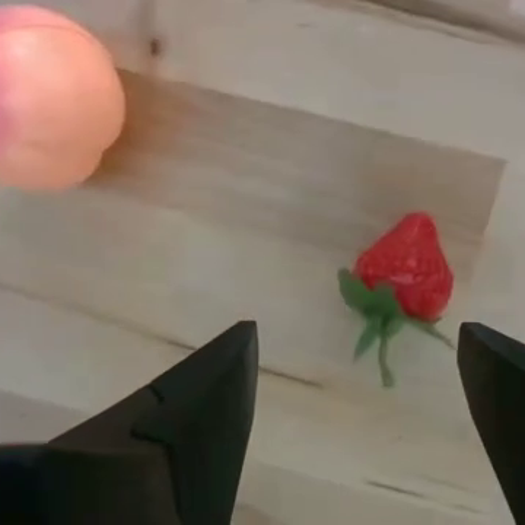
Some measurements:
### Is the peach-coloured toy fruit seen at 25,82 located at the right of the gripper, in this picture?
No.

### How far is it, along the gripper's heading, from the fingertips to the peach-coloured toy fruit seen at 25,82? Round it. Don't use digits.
Four centimetres.

